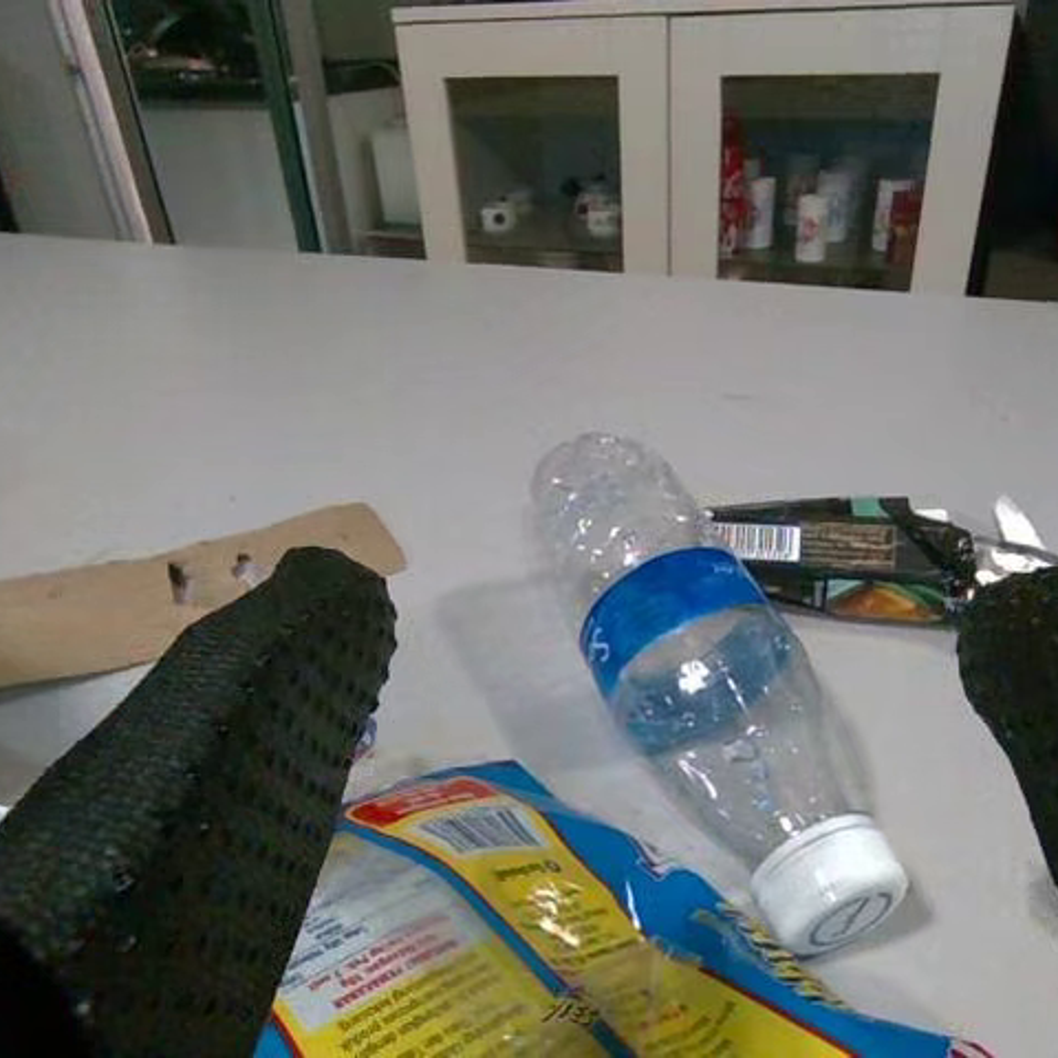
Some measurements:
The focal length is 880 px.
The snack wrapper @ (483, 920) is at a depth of 5.8 inches.
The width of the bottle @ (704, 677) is 1.8 inches.
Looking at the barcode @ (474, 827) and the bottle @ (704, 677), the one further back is the bottle.
